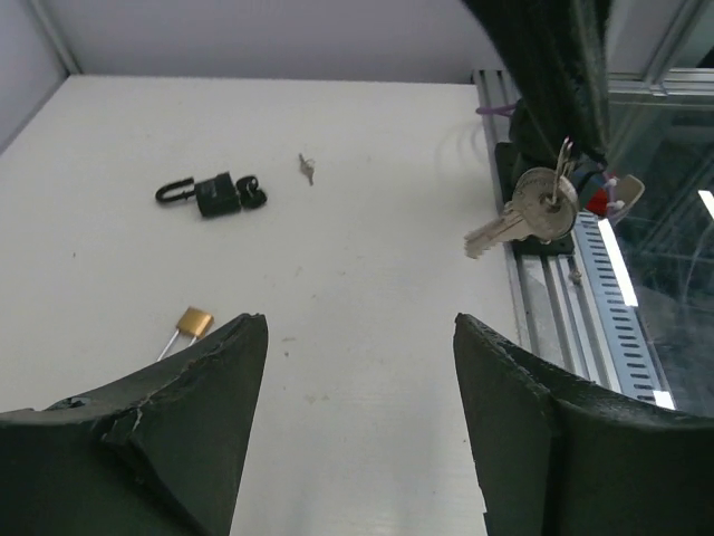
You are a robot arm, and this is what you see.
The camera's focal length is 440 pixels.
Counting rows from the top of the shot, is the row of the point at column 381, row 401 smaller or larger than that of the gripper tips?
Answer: Larger.
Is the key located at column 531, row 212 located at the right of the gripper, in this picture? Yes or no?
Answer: yes
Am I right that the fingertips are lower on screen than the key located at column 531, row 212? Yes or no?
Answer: Yes.
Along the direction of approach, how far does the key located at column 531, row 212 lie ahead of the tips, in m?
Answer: About 0.015 metres.
